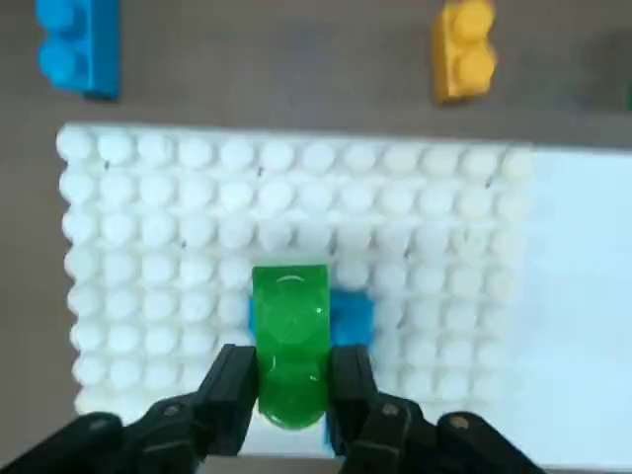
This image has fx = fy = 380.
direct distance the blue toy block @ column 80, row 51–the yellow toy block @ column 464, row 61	279 millimeters
